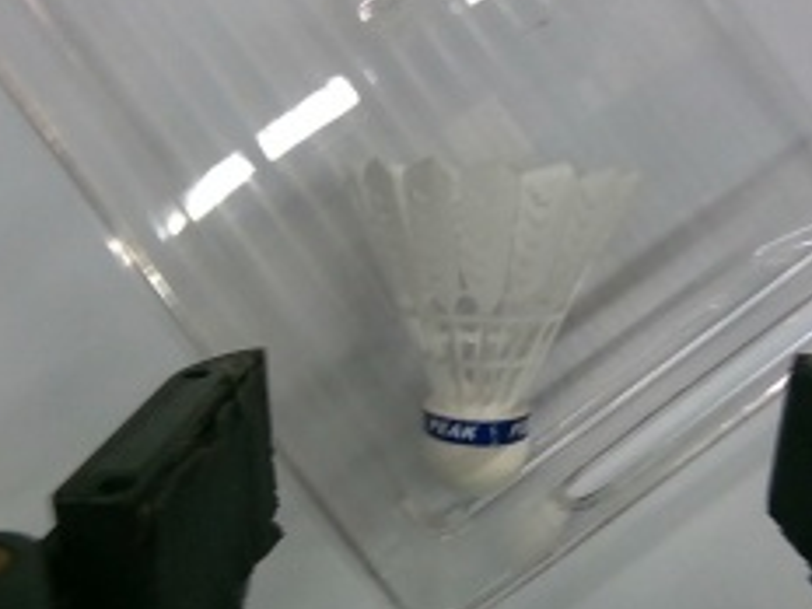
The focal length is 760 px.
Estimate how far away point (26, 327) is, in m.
0.203
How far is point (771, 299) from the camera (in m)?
0.207
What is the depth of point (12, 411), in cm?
20.3
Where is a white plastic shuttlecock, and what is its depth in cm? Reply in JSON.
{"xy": [488, 229], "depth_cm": 16.5}
